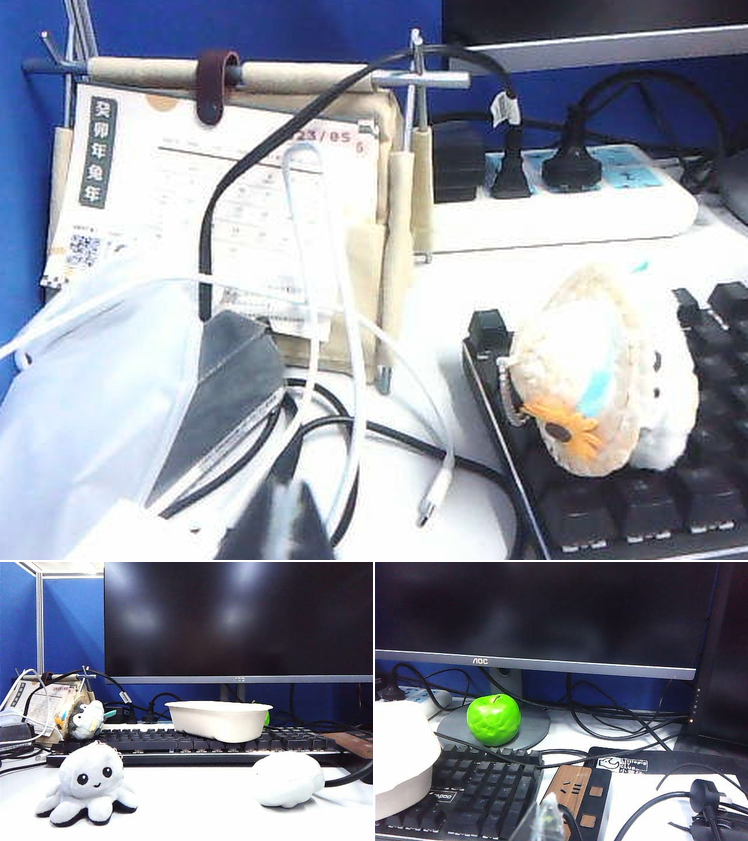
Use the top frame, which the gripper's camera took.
* **the desk calendar at column 156, row 185 offset from gripper (L/R) (inches):** 4.0 left
* **axial distance tip to the desk calendar at column 156, row 185 (inches):** 11.1
